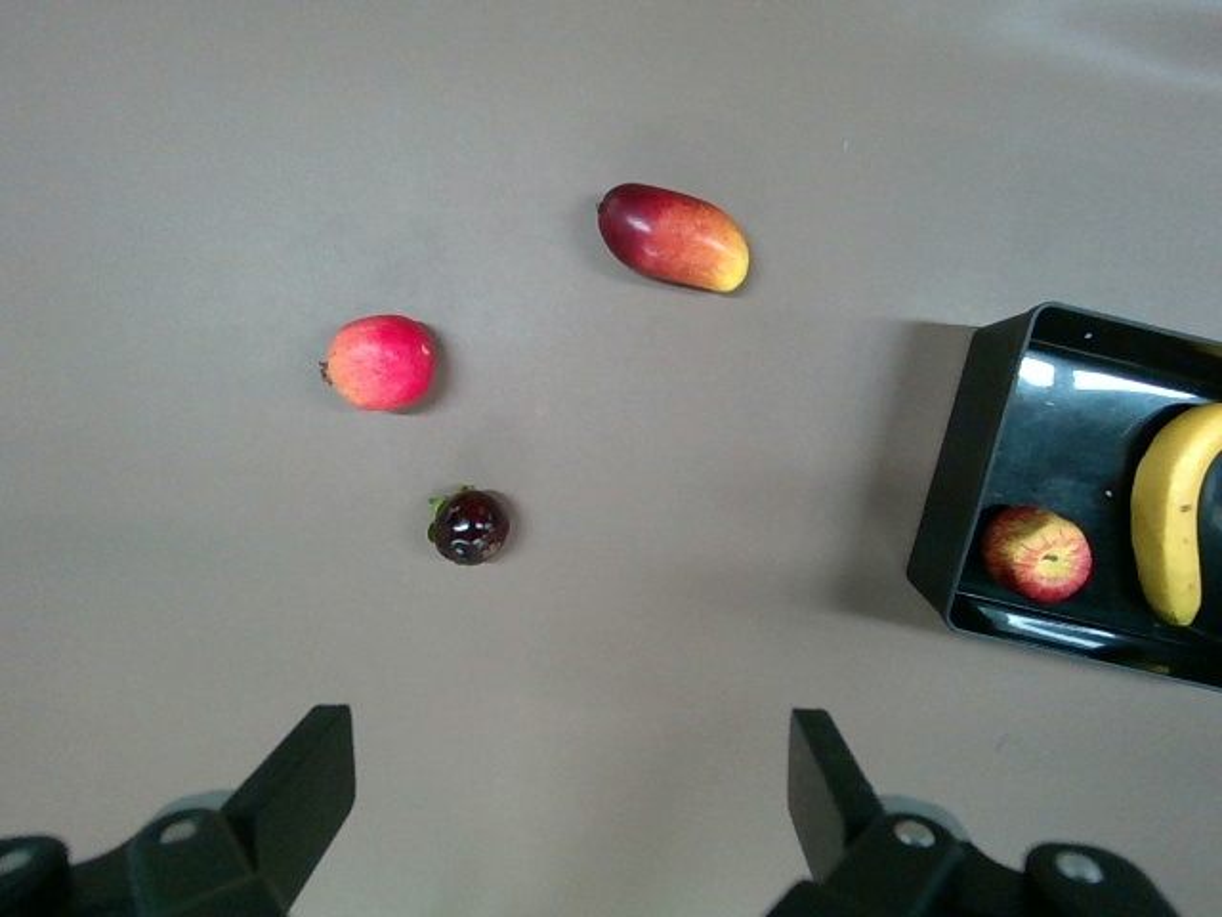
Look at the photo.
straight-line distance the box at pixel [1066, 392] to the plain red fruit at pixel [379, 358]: 553 mm.
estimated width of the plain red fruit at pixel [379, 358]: 82 mm.
